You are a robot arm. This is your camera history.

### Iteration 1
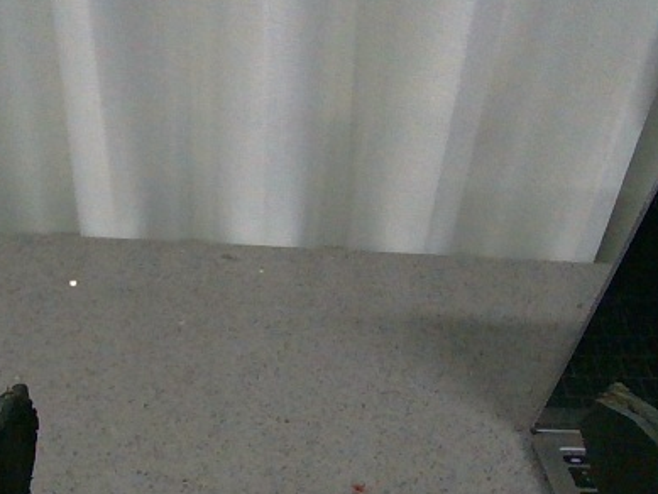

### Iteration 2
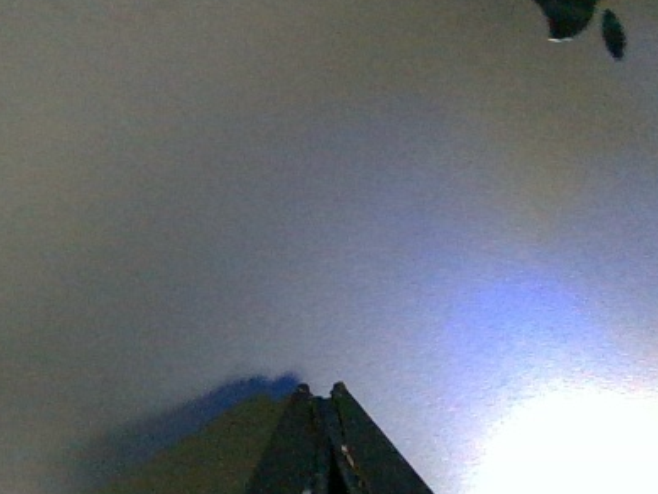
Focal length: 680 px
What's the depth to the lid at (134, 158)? 11.1 centimeters
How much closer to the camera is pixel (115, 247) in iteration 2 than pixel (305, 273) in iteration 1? 50.6 centimeters
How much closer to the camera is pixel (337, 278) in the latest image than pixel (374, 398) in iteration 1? 35.9 centimeters
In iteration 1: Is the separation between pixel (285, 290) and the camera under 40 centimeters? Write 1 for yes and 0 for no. 0
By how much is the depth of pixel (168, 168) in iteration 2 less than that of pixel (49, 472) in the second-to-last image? 26.5 centimeters
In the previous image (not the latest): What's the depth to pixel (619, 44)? 57.9 centimeters
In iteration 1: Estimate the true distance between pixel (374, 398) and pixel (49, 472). 21.8 centimeters
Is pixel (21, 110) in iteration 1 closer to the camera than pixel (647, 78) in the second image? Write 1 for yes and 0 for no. 0
